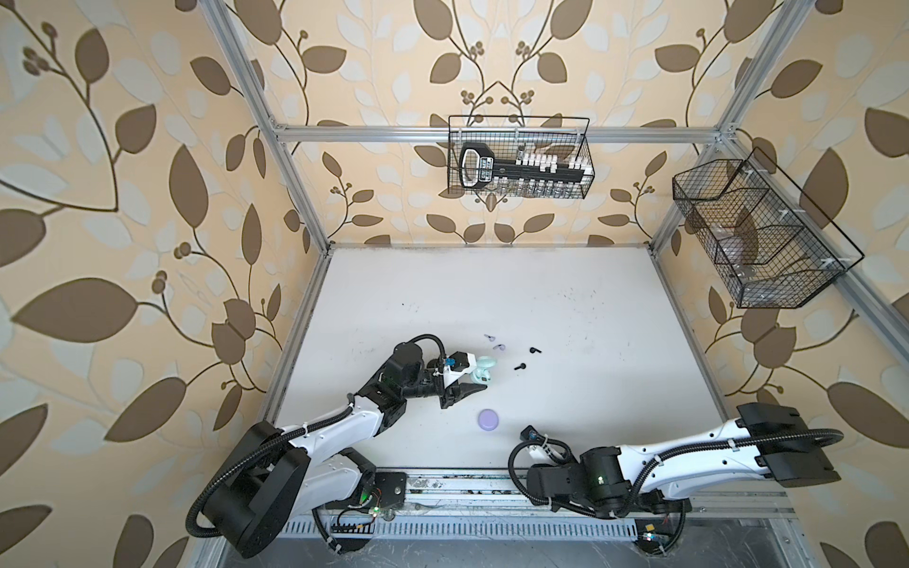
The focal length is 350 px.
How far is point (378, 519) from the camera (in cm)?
72.2
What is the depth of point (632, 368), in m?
0.943
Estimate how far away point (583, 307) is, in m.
1.061
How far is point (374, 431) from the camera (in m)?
0.609
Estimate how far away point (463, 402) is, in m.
0.764
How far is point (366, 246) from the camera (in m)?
1.242
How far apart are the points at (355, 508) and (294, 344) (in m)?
0.511
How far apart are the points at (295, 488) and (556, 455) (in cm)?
47.8
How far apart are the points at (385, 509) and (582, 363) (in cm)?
58.9
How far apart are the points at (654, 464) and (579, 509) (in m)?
0.154
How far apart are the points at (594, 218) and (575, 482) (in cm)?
84.5
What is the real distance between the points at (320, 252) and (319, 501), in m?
0.890
